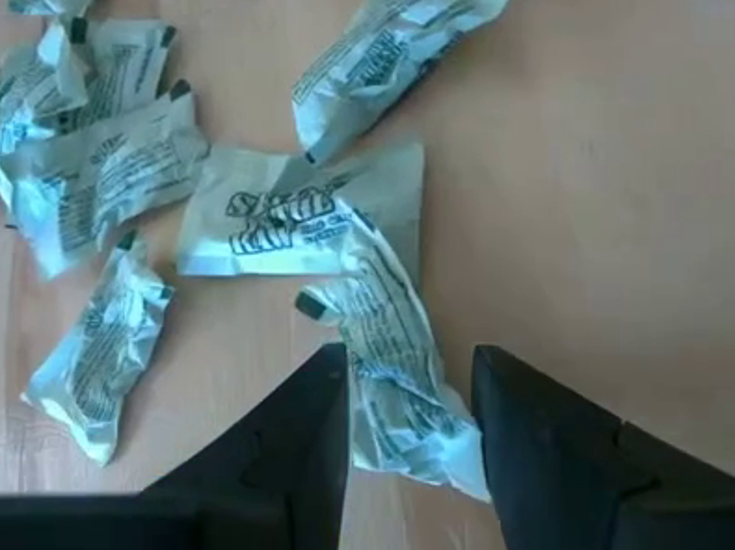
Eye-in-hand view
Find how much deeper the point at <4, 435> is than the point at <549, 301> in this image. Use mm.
49 millimetres
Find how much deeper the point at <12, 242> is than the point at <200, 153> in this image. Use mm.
25 millimetres
